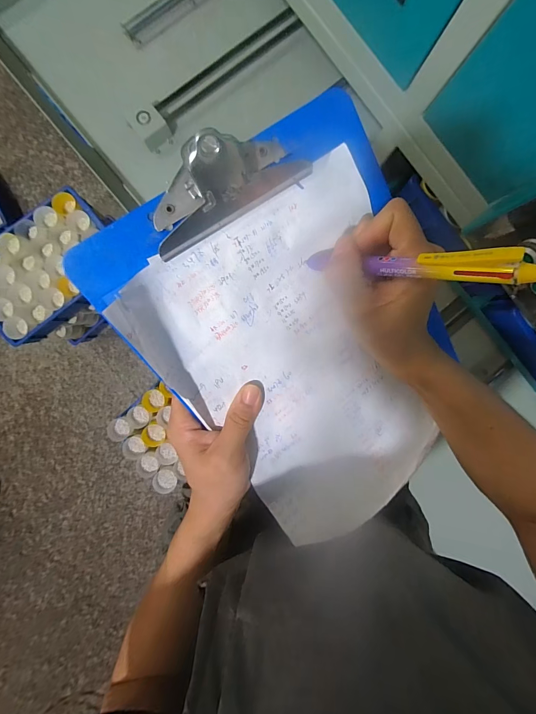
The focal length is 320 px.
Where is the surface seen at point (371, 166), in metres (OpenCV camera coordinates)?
(0.078, -0.145, 0.222)

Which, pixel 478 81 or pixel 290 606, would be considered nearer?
pixel 290 606

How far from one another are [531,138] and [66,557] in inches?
74.87

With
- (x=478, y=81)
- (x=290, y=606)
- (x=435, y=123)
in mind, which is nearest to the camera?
(x=290, y=606)

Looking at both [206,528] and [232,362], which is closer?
[232,362]

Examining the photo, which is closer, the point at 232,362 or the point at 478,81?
the point at 232,362

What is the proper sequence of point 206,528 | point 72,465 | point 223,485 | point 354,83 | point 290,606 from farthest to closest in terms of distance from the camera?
point 72,465, point 354,83, point 206,528, point 223,485, point 290,606

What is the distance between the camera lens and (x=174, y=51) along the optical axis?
674 mm

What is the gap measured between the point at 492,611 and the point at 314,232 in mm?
272

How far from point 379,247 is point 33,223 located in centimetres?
113.7

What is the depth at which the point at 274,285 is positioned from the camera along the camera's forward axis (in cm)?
23.6

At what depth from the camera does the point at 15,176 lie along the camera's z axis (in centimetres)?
123.2

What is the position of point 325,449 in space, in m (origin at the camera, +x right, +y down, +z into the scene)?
(0.054, 0.080, 0.305)

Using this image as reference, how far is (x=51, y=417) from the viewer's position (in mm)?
1342

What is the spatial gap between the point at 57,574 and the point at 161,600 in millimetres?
1529

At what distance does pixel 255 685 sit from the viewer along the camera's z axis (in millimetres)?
186

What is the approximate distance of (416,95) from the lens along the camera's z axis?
0.406 m

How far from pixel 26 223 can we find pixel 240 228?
106.1 centimetres

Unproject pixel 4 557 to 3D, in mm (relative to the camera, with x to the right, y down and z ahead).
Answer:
(-1053, 783, 1486)

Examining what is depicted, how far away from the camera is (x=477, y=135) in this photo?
0.375 metres

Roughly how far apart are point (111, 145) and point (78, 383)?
3.021 ft

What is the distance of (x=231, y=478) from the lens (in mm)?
259

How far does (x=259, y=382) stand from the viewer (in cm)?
26.5
